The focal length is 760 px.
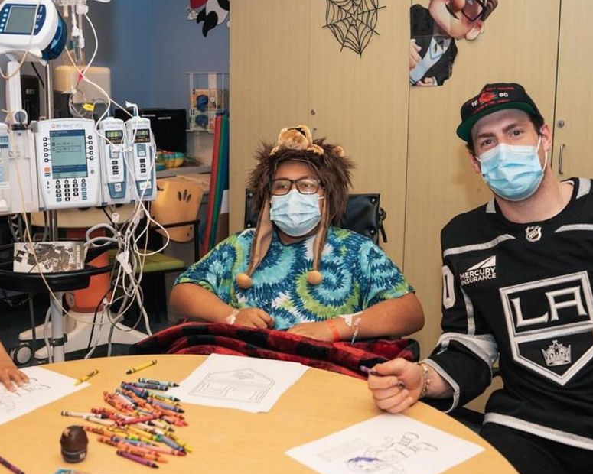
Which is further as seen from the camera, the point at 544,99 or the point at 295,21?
the point at 295,21

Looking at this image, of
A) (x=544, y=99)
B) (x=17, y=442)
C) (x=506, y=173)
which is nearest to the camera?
(x=17, y=442)

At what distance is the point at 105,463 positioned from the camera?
1.25 metres

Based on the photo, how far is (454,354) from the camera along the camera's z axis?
1.79 metres

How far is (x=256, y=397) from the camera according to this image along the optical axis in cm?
154

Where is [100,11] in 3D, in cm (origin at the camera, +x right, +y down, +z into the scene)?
(-134, -154, 505)

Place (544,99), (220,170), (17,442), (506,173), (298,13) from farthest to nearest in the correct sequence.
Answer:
(220,170) > (298,13) > (544,99) > (506,173) > (17,442)

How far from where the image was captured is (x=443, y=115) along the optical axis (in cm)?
324

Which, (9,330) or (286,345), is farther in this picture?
(9,330)

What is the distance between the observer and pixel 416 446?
1.34m

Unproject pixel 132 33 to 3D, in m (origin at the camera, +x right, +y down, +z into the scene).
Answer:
(-1.16, -1.44, 5.24)

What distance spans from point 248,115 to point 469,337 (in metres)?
2.38

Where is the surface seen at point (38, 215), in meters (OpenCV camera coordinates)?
(-1.34, -0.11, 3.83)

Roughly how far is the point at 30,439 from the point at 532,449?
101 cm

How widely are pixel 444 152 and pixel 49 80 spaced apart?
1684mm

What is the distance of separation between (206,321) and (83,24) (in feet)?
11.2

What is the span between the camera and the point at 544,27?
2.92 meters

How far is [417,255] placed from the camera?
3.42 meters

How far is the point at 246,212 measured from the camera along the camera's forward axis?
99.6 inches

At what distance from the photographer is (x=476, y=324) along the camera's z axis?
186cm

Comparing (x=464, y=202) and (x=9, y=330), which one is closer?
(x=464, y=202)

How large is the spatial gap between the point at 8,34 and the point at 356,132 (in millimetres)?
1818

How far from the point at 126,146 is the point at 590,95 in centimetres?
172
